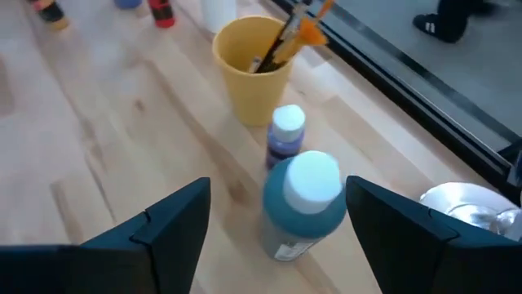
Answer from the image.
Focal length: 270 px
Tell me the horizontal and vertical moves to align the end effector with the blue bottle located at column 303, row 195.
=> right: 1.0 cm, down: 1.0 cm
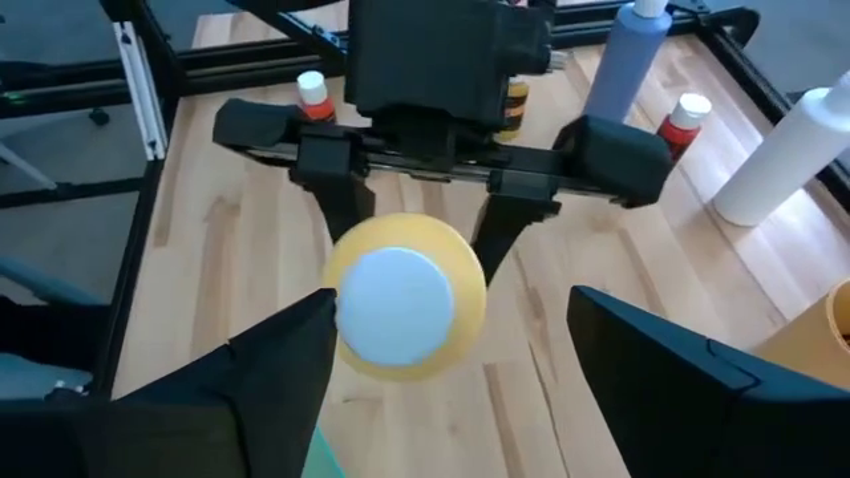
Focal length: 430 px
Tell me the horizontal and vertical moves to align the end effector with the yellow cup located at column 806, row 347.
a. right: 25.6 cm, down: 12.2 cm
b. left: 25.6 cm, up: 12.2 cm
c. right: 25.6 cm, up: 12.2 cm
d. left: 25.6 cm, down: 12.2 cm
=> a
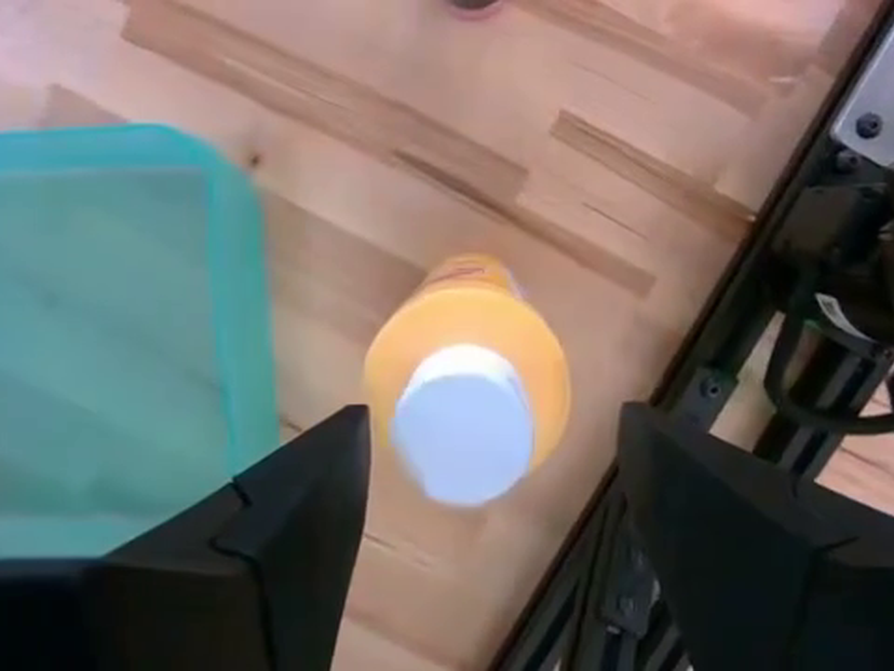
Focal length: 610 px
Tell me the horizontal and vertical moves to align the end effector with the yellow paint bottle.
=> left: 0.8 cm, up: 0.9 cm
